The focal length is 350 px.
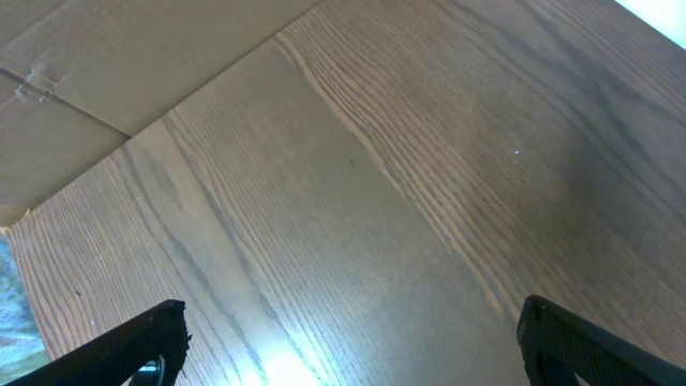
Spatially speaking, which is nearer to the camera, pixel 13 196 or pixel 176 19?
pixel 176 19

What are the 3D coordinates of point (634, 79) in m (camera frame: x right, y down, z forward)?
(0.327, -0.129, 0.391)

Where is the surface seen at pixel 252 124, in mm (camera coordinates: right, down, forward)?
(-120, -89, 450)

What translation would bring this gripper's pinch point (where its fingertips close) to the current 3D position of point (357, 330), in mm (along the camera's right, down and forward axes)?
(13, 109, 267)

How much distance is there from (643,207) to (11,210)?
2.447ft

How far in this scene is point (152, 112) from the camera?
46.7cm

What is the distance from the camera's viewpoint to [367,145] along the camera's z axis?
1.372 ft

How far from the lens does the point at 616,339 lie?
6.9cm

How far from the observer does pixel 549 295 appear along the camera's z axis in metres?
0.34

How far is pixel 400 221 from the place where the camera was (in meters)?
0.39

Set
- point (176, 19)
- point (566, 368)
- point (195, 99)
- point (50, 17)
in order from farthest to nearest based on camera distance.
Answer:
point (195, 99) → point (176, 19) → point (50, 17) → point (566, 368)

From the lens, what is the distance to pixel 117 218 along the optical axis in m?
0.44

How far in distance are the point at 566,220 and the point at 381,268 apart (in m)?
0.20

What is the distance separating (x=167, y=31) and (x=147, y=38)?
0.02 metres

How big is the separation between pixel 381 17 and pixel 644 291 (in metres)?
0.43

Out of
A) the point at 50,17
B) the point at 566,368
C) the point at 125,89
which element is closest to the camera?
the point at 566,368

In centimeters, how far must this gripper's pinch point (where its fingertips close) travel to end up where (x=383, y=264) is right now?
28.8

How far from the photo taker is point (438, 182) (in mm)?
393

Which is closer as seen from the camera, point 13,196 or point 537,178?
point 537,178

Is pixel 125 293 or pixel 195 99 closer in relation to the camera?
pixel 125 293

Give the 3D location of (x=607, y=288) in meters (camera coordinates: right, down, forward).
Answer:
(0.257, 0.094, 0.338)

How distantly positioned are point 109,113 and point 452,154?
423 mm

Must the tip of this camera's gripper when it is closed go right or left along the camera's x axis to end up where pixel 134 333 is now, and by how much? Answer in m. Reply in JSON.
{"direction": "left", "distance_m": 0.045}

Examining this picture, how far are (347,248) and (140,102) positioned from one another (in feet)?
1.07

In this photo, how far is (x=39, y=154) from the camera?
416 mm

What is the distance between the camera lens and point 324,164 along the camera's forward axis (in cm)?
42.0

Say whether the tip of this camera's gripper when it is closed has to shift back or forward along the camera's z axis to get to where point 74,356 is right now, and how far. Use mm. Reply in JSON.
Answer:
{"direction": "back", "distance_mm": 31}
